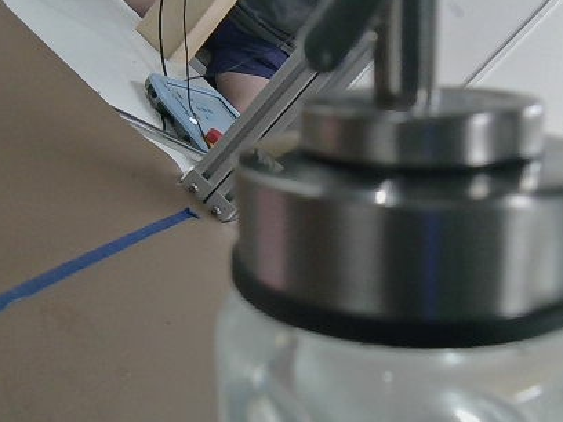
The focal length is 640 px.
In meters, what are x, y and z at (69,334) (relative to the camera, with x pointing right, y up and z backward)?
(-0.133, -0.078, -0.415)

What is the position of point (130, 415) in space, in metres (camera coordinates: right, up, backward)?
(-0.092, -0.125, -0.396)

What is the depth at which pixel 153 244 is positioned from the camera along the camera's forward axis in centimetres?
56.1

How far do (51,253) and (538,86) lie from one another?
88.37 inches

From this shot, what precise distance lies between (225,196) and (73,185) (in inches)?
6.30

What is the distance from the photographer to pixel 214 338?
0.516 m

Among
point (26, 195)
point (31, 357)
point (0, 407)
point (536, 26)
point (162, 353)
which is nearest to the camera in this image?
point (0, 407)

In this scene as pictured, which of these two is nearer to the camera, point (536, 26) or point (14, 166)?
point (14, 166)

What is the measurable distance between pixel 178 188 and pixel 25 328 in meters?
0.290

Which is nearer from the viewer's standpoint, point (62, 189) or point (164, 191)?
point (62, 189)

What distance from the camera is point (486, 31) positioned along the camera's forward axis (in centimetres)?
235.4

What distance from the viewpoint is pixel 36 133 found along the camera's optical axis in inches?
22.49

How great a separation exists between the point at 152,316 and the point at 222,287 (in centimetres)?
10.8

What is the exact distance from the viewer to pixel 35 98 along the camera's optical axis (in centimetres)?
61.5

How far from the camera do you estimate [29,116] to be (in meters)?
0.582

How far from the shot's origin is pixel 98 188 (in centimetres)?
57.0

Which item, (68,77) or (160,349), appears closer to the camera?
(160,349)

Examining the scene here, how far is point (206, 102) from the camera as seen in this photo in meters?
1.193

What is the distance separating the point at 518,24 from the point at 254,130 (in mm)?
2006

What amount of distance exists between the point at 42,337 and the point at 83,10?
940mm

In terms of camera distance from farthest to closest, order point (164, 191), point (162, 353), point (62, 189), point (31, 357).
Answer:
point (164, 191) → point (62, 189) → point (162, 353) → point (31, 357)

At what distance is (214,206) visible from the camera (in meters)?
0.664

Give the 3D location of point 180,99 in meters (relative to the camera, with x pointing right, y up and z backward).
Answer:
(-0.169, 0.187, -1.105)
